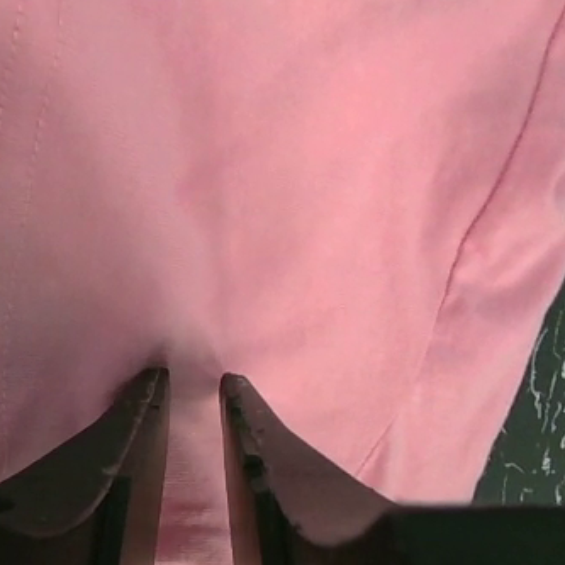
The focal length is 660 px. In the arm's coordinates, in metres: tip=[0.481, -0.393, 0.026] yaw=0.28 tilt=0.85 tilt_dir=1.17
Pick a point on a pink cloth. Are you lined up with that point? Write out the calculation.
Pink cloth: at (0, 148)
Where the gripper would land if lowered straight down: (180, 384)
Error right in the image ≈ -0.038 m
Error up in the image ≈ 0.053 m
Image right, in the arm's axes = (cos(yaw), sin(yaw)) = (cos(0.28), sin(0.28)) = (0.961, 0.276)
Image up, in the arm's axes = (-sin(yaw), cos(yaw)) = (-0.276, 0.961)
Move = error right × image right + error up × image up = -0.038 × (0.961, 0.276) + 0.053 × (-0.276, 0.961) = (-0.051, 0.040) m
New position = tip + move = (0.481, -0.393) + (-0.051, 0.040) = (0.430, -0.353) m
Distance to move = √((-0.051)² + 0.040²) = 0.065 m
Lined up (within 0.02 m)? 0.065 ≥ 0.02, so no
